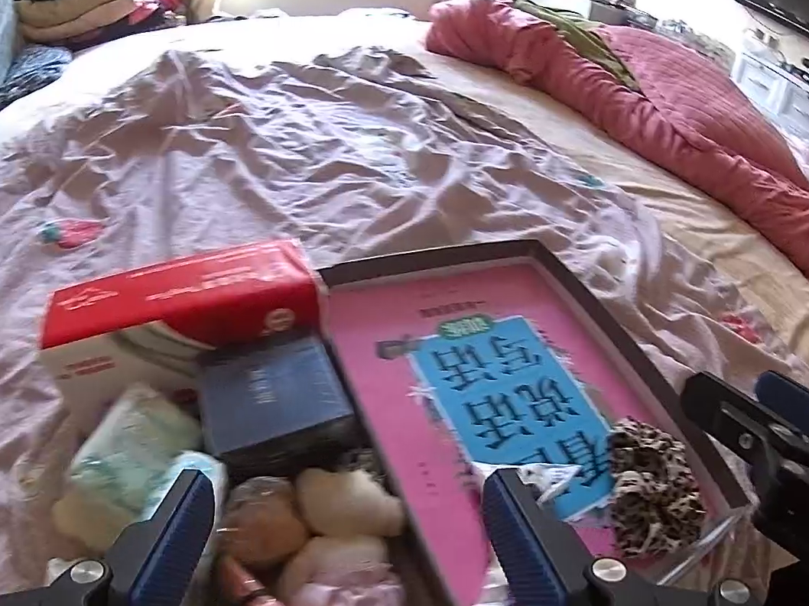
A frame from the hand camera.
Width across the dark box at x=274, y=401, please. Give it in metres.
Somewhere near 0.077 metres.

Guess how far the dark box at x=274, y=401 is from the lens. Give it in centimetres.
Its depth is about 24.1 centimetres.

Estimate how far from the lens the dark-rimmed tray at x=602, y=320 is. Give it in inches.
Close to 13.7 inches.

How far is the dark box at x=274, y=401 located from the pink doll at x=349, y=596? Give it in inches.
Estimated: 4.2 inches.

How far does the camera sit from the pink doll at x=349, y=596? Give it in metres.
It's 0.198 metres away.

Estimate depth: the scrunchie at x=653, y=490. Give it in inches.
9.2 inches or so.

